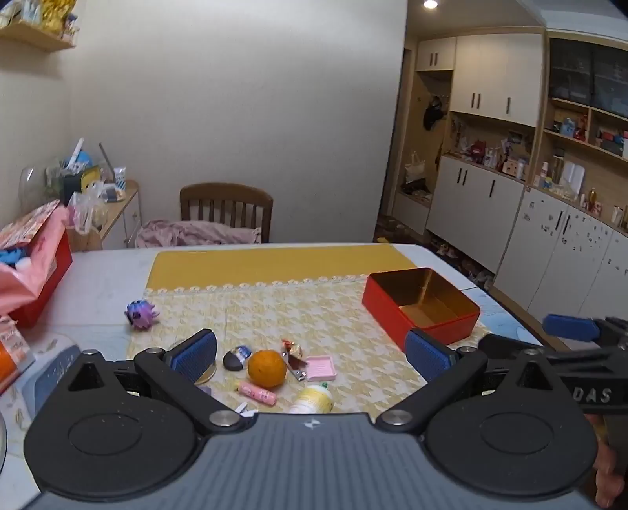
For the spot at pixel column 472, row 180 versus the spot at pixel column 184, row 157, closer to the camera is the spot at pixel column 184, row 157.
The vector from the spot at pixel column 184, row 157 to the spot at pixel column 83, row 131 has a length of 53.6 centimeters.
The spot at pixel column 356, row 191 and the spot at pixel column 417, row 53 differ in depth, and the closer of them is the spot at pixel column 356, row 191.
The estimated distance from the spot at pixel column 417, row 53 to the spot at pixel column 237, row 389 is 356.9 centimeters.
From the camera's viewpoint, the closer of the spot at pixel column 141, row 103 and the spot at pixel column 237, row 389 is the spot at pixel column 237, row 389.
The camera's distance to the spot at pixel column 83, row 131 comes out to 92.3 centimeters.
